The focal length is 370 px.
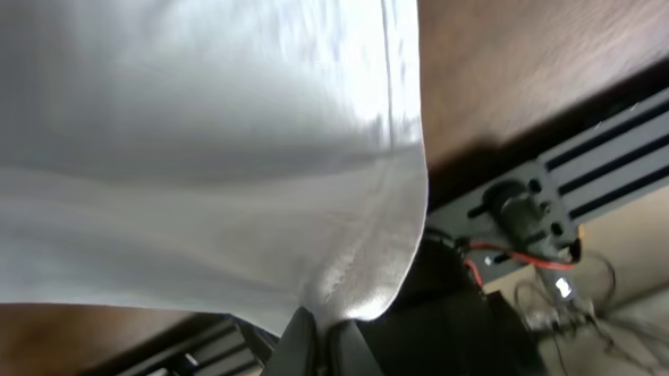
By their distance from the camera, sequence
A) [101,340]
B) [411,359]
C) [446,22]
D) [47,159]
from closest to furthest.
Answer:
[411,359]
[446,22]
[47,159]
[101,340]

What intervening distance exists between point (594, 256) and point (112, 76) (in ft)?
1.170

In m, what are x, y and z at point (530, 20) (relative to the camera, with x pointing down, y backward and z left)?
(-0.097, -0.217, -0.114)

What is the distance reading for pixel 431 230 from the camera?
0.775 feet

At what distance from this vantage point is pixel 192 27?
226 mm

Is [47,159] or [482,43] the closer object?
[482,43]

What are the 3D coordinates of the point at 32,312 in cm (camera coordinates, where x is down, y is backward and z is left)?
(11.5, -32.7, 28.1)

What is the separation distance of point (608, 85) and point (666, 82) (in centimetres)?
2.9

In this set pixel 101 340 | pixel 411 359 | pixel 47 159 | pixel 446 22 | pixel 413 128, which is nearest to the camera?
pixel 411 359

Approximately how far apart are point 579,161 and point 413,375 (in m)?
0.179

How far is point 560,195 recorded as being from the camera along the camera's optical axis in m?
0.231

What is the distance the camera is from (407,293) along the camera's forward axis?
0.649 feet

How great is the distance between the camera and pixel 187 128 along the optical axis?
0.830 ft

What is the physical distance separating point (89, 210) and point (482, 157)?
0.295m

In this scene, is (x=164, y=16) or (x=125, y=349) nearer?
(x=164, y=16)

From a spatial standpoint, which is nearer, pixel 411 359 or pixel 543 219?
pixel 411 359

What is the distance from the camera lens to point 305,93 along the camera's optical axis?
0.237 m

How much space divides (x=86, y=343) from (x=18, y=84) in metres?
0.241

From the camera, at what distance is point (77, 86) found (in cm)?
24.5

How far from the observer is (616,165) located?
232mm

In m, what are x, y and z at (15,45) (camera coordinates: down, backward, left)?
(-0.095, -0.236, 0.212)

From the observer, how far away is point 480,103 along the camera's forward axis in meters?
0.237
